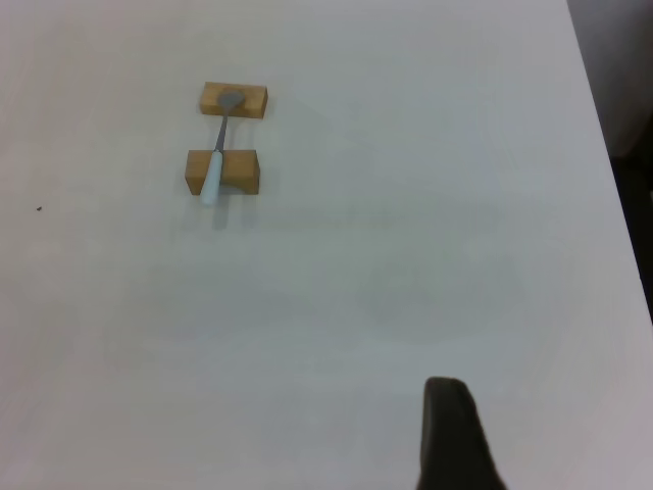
Question: Based on this photo, what's the distance between the spoon at (x=216, y=154) and the spot at (x=161, y=295)? Roughly is fine.
Answer: 13 cm

Question: Q: distance between the spot at (x=361, y=84) and the spot at (x=216, y=338)? Roughly is fine.
Answer: 31 cm

Question: Please report the distance between the lens and the spoon at (x=216, y=154). Roughly is fine.
Answer: 55 cm

Question: what's the real distance the spot at (x=351, y=196) to the spot at (x=625, y=466)
Roughly is fine.
Answer: 31 cm

Question: How far away does the spot at (x=206, y=445) sit from the point where this was shot? Roughly is fine.
Answer: 48 cm

Question: Compare the depth of the spot at (x=361, y=84) and the spot at (x=161, y=295); which is closer to the camera?
Answer: The spot at (x=161, y=295)

Question: What's the z-distance of the spot at (x=216, y=338) from the camera? Roughly is fine.
Answer: 52 cm

